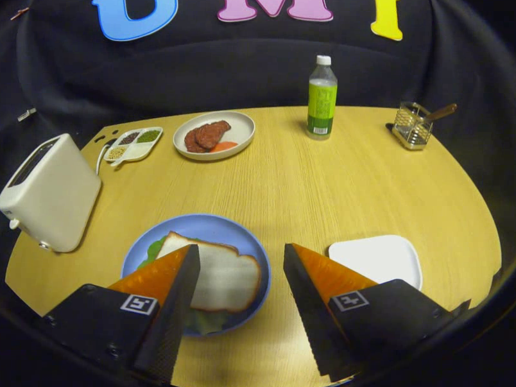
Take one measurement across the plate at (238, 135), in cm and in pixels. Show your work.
True size ~ 20.7 cm
Opposite edges: (175, 145), (255, 125)
Size in the image = sqrt((255 - 175)**2 + (145 - 125)**2) = 82 px
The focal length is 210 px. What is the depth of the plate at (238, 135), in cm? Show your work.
Distance = focal length * true size / size in the image = 210 * 20.7 / 82 = 53.0 cm
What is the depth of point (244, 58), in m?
0.553
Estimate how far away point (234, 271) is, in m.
0.224
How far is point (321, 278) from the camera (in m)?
0.092
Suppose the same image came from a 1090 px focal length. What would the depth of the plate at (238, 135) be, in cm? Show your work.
Distance = focal length * true size / size in the image = 1090 * 20.7 / 82 = 275.2 cm
